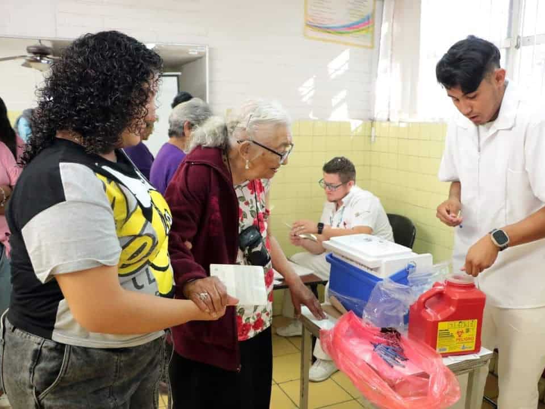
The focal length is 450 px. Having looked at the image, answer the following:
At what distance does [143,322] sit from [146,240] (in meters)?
0.18

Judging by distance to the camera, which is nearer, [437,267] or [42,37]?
[437,267]

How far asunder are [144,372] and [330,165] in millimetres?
2275

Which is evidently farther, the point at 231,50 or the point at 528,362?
the point at 231,50

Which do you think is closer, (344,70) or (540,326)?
(540,326)

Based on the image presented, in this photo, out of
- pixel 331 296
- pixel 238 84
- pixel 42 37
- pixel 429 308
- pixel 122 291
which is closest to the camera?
pixel 122 291

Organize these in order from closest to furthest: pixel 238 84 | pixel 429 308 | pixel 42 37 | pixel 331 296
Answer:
pixel 429 308 → pixel 331 296 → pixel 42 37 → pixel 238 84

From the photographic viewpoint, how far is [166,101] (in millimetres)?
3397

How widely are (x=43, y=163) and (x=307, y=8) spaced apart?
3252 millimetres

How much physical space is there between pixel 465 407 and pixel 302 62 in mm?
2863

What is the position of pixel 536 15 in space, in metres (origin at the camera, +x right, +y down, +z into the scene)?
(1.55, -1.11, 2.62)

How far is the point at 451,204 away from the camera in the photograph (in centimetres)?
188

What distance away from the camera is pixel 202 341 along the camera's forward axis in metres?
1.49

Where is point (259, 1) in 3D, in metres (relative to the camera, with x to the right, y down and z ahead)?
(-0.10, -1.59, 3.52)

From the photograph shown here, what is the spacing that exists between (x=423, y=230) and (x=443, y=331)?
2.17 metres

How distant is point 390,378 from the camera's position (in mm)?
1363

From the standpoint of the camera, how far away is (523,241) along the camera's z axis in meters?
1.56

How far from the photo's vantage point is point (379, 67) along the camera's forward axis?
389cm

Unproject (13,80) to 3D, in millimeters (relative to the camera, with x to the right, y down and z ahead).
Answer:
(-1689, -807, 2938)

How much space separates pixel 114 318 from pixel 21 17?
285cm

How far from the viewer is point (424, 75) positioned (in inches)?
135

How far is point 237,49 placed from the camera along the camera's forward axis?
3.52 m

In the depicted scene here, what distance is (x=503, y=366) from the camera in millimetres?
1746
